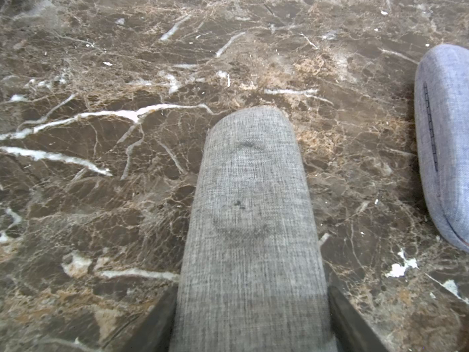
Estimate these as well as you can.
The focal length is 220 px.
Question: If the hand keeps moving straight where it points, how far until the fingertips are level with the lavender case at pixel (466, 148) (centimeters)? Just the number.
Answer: 6.9

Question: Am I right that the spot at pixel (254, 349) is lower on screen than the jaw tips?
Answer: yes

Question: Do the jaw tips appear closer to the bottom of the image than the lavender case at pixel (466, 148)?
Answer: yes

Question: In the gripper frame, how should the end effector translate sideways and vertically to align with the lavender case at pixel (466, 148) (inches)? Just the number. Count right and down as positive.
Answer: 5.3, -1.5

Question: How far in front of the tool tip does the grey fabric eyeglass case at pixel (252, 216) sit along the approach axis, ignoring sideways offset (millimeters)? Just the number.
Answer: 18

